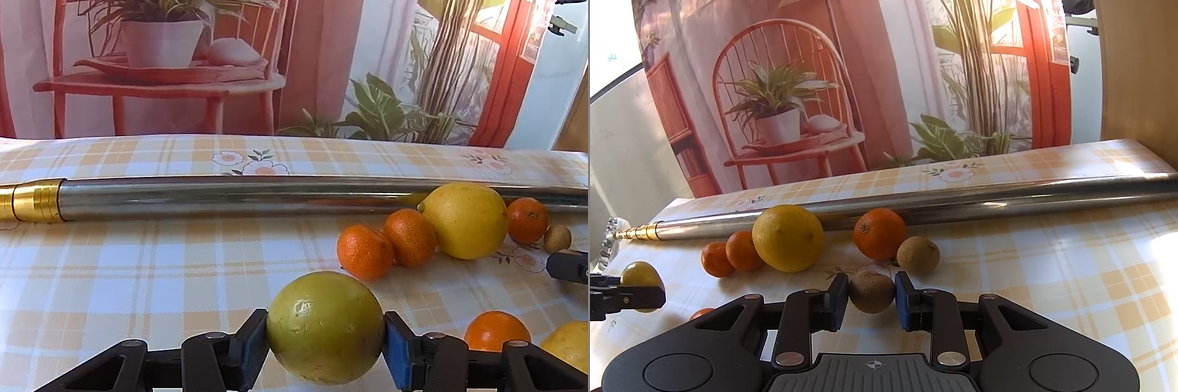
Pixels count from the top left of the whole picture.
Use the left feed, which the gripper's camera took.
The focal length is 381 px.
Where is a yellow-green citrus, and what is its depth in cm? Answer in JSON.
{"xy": [324, 327], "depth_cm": 12.4}
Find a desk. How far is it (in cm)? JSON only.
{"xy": [77, 292], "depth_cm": 18.5}
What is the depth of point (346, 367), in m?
0.126
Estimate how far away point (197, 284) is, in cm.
20.9
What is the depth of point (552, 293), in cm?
25.1
